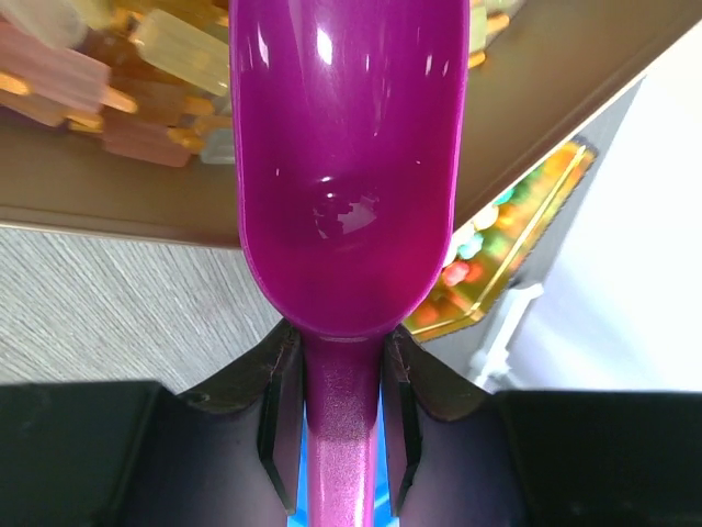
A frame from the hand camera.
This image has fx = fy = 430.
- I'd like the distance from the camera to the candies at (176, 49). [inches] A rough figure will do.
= 5
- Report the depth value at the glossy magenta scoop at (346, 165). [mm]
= 122
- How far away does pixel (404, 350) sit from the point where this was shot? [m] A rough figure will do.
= 0.10
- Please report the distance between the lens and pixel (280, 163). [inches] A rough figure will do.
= 5
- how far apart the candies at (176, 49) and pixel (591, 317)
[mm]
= 626
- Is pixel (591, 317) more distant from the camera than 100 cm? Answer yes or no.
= no
